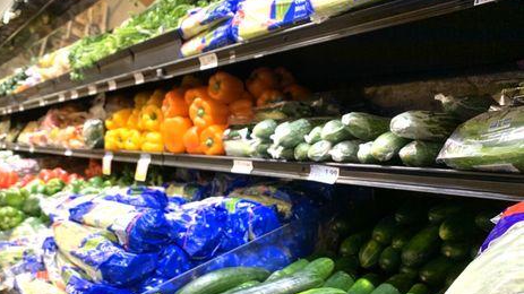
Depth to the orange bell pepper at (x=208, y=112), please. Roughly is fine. The camera is 154 cm from the orange bell pepper at (x=208, y=112).
